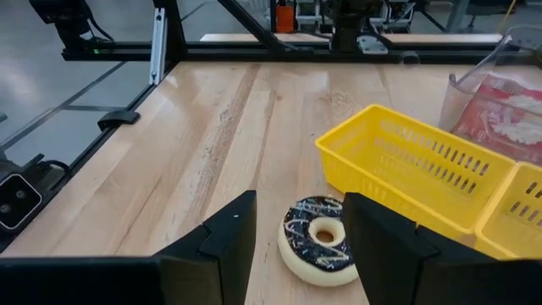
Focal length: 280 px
Estimate depth: the point at [524, 191]. In metres, please.
Answer:
About 0.243m
Next, the distance between the point at [439, 69] and the chocolate-glazed doughnut located at [319, 239]. In metres, please.
Answer:
About 0.469m
Please tell me whether the point at [76, 102] or the chocolate-glazed doughnut located at [319, 239] is farther from the camera.
Answer:
The point at [76, 102]
depth from camera for the point at [267, 141]
In metres, please.
Answer:
About 0.375m
depth from camera for the point at [286, 17]
In metres, please.
Answer:
About 2.449m
Which is at a greater distance from the camera, the point at [439, 69] or the point at [418, 285]?
Answer:
The point at [439, 69]
What's the camera depth reading for the point at [282, 287] (metres)?
Answer:
About 0.225m
